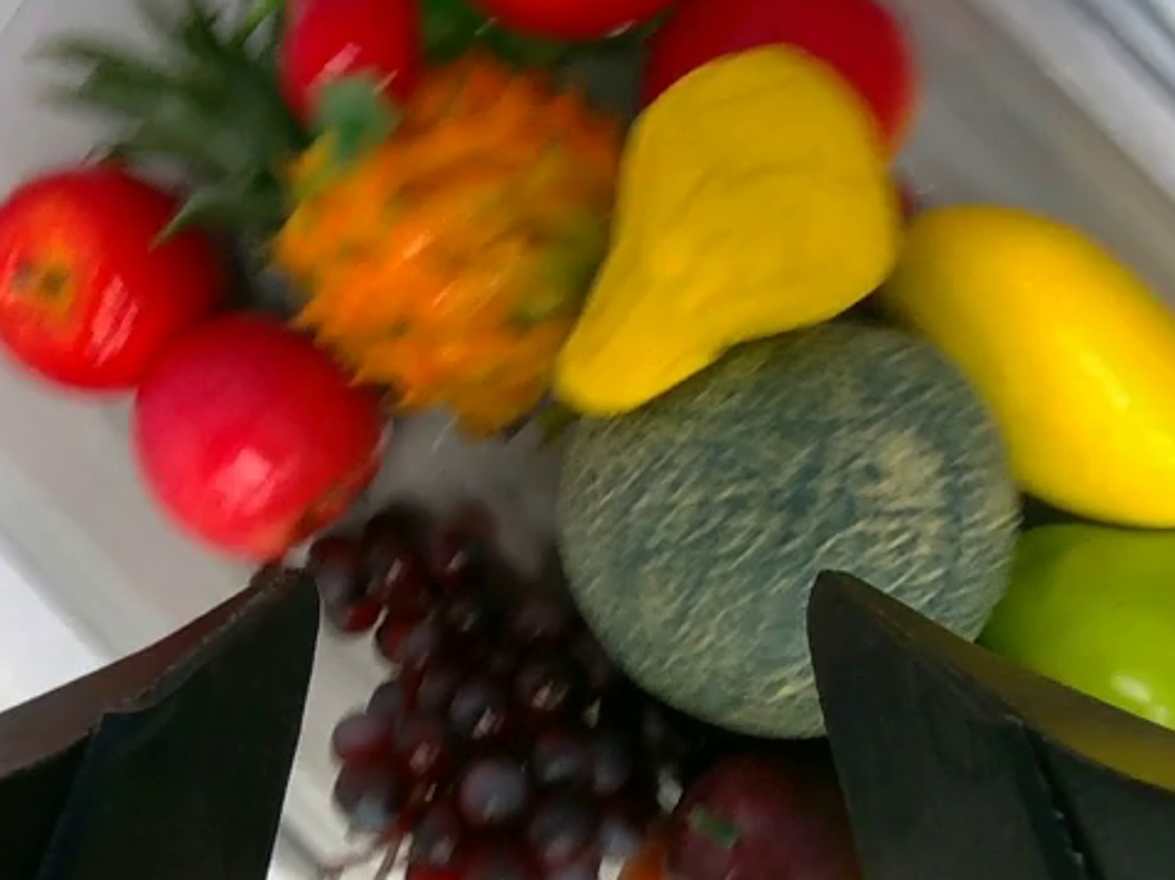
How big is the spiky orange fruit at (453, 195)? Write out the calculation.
Actual span ≈ 9.5 cm
Edge pixels: (379, 384), (506, 64)
Span in the image = √((506 - 379)² + (384 - 64)²) = 344 px
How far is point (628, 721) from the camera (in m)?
0.293
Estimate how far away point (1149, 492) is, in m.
0.262
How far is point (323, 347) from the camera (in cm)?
30.2
